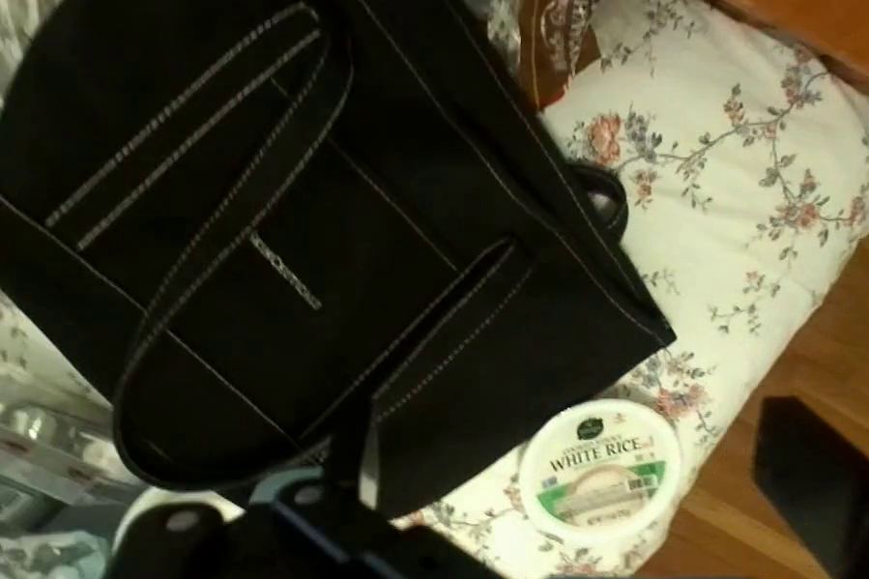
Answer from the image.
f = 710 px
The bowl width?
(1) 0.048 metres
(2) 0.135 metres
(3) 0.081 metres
2
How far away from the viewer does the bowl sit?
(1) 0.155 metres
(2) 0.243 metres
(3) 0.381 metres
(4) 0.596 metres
4
